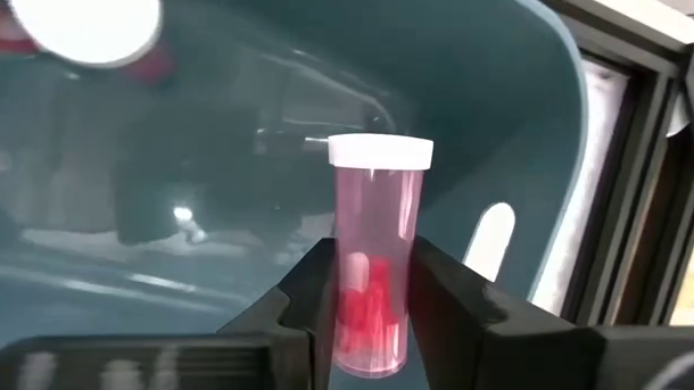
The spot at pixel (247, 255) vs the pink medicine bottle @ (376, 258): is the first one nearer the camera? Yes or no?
No.
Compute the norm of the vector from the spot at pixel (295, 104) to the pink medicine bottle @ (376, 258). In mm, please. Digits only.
90
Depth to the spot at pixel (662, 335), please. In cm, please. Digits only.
3.7
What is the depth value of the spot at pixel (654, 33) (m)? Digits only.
0.195
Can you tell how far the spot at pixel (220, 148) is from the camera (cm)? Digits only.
15.3
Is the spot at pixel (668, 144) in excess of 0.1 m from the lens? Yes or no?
Yes.
